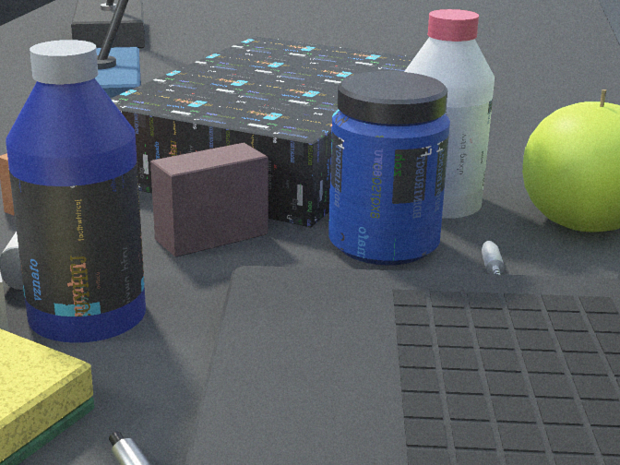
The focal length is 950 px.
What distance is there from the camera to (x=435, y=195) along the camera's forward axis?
53.9 centimetres

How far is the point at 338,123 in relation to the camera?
53.1 cm

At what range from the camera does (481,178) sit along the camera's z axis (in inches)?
24.20

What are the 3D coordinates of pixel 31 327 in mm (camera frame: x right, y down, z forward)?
(-140, 48, 477)

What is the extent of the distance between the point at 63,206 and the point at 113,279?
0.151 ft

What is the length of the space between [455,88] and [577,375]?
214 mm

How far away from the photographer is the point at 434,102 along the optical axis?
0.515m

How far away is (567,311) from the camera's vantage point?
18.90 inches

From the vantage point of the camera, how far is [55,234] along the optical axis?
0.442 metres

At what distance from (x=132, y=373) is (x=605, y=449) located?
0.210m

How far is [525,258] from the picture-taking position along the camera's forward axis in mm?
562

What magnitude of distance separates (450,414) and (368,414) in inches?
1.34

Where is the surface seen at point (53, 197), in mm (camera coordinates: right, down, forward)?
(-118, -16, 434)

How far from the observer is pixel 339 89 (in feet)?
1.734

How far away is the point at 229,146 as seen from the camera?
57.8cm

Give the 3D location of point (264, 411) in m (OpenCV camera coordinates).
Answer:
(-0.019, 0.075, 0.398)
